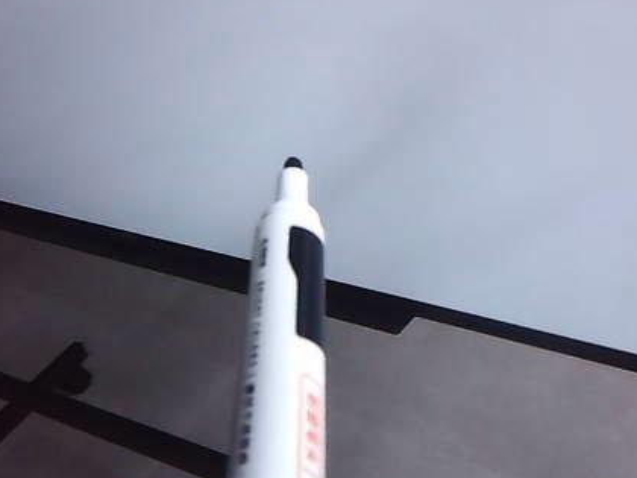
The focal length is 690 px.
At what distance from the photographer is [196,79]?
52.0 centimetres

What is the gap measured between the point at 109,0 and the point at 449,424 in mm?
1044

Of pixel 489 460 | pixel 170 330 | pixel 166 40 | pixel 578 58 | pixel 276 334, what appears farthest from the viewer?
pixel 170 330

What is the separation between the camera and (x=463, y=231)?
0.480 m

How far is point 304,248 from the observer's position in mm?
133

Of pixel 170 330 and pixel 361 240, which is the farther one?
pixel 170 330

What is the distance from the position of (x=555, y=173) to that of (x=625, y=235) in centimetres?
5.8

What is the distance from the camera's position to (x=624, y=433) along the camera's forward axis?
124.9cm

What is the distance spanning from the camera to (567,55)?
379mm

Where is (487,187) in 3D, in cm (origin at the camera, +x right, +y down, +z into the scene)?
(11.1, -3.4, 45.0)

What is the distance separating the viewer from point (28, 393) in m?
1.029

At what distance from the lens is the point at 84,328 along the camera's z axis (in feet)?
5.588

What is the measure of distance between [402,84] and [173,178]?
0.242m

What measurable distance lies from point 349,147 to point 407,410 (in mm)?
971

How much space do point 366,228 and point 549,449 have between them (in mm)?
903

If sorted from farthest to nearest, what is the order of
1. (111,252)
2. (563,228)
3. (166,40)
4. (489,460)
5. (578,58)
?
(489,460) > (111,252) > (166,40) > (563,228) > (578,58)

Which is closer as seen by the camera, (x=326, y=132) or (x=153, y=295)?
(x=326, y=132)

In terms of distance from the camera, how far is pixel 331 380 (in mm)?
1450

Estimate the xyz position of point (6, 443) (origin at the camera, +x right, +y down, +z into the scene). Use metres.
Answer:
(-0.627, 0.413, 1.410)

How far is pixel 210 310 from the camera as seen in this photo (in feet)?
5.578

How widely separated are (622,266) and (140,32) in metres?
0.377

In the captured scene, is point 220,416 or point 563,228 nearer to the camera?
point 563,228

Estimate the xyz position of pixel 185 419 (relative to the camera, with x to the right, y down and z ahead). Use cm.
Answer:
(-27.2, 37.0, 142.0)
